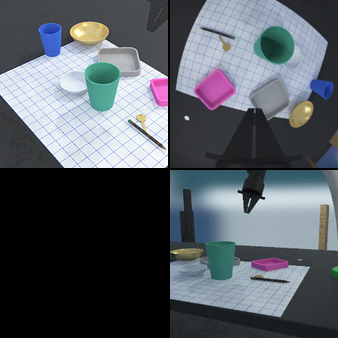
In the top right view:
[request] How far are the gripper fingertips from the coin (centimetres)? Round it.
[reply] about 32 centimetres
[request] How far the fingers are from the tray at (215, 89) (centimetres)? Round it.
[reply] about 21 centimetres
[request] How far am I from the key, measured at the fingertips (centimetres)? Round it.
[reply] about 22 centimetres
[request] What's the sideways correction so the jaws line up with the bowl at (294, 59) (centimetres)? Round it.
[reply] 14 centimetres right
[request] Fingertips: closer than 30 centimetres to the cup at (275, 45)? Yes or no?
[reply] yes
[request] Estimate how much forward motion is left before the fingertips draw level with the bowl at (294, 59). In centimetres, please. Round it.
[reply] about 24 centimetres
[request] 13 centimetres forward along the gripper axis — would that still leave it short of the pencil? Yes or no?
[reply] yes
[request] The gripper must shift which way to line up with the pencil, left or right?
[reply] left
